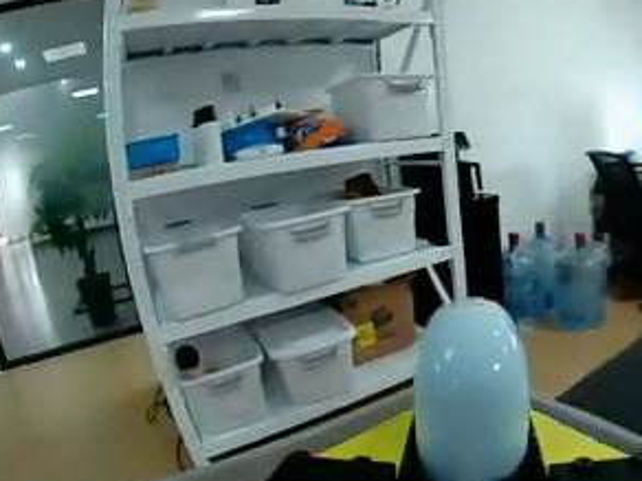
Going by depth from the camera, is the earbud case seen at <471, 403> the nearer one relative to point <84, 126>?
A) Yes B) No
A
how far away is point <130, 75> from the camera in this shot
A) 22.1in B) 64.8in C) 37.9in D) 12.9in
B
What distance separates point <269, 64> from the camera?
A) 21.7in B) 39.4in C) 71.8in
C
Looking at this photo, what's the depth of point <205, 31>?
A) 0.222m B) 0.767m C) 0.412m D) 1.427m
D
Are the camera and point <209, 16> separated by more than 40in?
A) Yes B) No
A
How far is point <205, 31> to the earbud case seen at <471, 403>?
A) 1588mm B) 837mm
A
